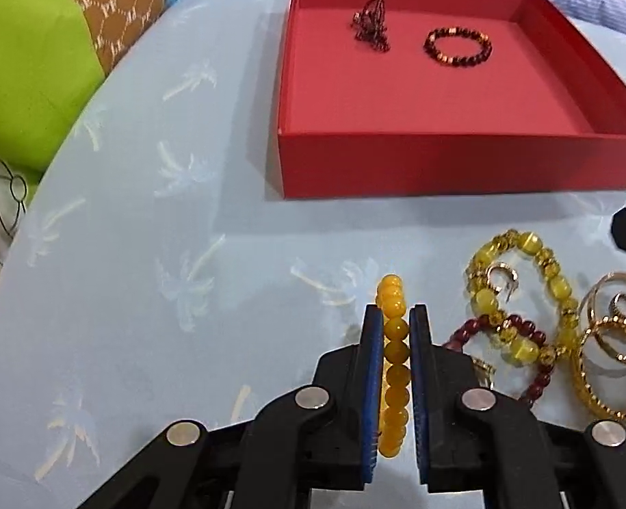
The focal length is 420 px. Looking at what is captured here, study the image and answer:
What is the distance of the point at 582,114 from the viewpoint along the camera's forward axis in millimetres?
271

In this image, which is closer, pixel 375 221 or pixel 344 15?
pixel 375 221

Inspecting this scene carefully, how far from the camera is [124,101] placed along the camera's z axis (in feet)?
0.922

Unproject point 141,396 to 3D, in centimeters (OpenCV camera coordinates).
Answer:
(-8.1, 6.6, 17.7)

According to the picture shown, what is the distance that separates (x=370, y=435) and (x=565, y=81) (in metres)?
0.345

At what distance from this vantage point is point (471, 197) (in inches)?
9.08

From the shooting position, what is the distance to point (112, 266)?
21.1 cm

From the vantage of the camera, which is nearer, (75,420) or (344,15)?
(75,420)

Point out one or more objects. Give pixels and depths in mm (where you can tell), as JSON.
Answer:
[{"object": "light blue worktop", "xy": [135, 242], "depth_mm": 219}, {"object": "small dark chain", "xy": [371, 27]}, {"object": "dark red bead bracelet", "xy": [540, 380]}, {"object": "red box", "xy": [462, 167], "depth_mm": 209}, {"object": "shiny yellow bead bracelet", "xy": [507, 293]}]

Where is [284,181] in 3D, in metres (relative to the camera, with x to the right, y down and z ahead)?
(-0.015, -0.037, 0.217)

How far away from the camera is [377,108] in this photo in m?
0.272

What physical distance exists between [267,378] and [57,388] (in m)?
0.110

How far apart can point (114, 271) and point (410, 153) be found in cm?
16.7

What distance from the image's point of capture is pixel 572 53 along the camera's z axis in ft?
0.896

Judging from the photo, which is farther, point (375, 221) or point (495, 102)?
point (495, 102)

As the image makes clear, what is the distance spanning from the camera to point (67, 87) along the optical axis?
0.880 feet

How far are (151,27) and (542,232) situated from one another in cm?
37.9

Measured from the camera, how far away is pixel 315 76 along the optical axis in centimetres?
29.1
